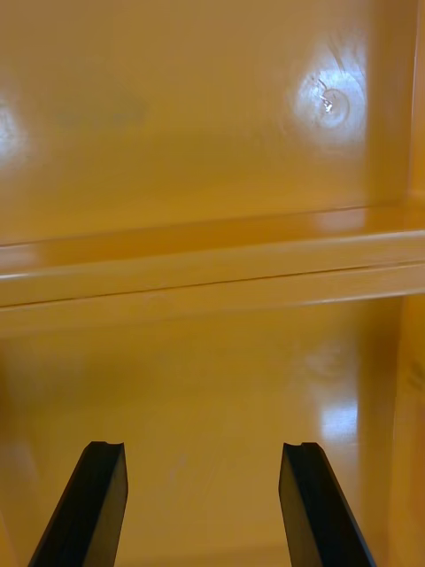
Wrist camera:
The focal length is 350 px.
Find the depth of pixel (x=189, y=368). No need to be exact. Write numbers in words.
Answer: Two hundred thirty-six millimetres
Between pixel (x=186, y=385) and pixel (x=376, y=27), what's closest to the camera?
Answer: Pixel (x=376, y=27)
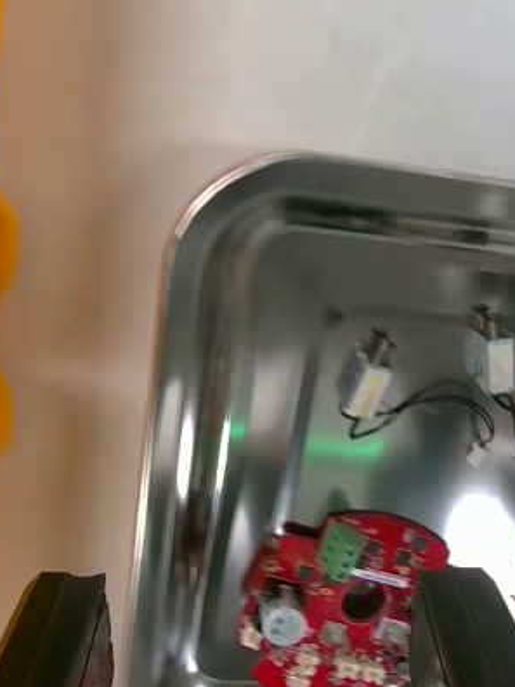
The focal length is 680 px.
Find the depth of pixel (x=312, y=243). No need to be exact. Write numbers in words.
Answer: Two hundred twenty-eight millimetres
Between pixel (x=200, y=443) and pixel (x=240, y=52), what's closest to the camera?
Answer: Pixel (x=240, y=52)
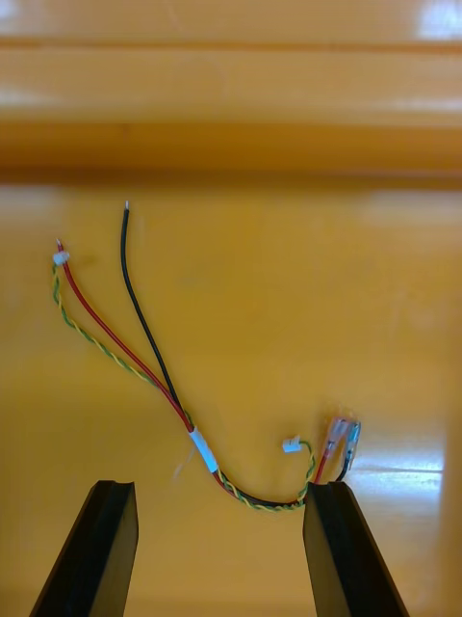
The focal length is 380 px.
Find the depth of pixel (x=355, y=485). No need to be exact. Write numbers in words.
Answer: One hundred eighty-four millimetres
